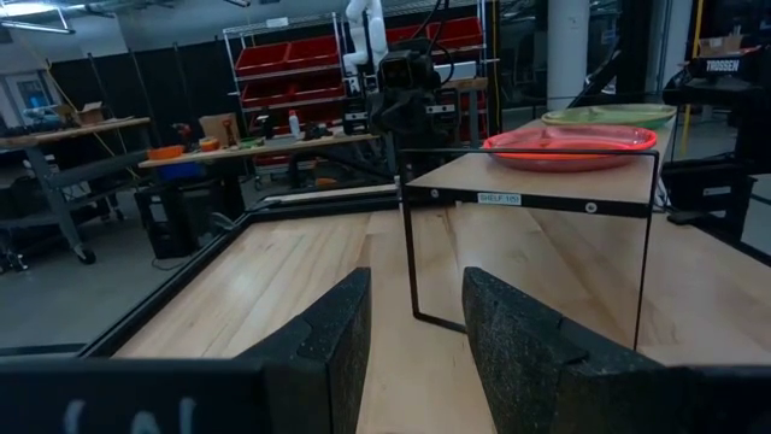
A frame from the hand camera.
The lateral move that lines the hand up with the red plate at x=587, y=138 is 199 mm to the right.
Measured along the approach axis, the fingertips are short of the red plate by 321 mm.
